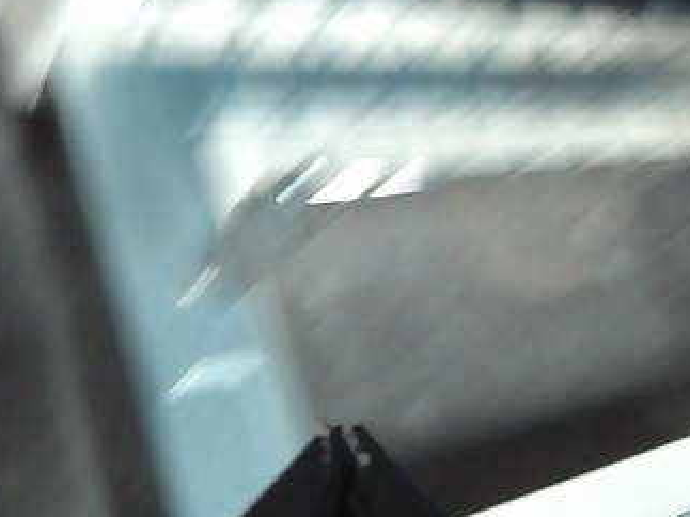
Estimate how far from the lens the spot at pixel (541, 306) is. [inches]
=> About 13.0 inches
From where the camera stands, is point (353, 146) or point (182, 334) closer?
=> Point (182, 334)
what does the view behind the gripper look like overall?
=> blurry pale blue and grey shapes
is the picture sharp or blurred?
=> blurred
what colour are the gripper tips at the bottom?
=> black
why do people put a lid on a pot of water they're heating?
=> it keeps the heat in so the water boils faster.
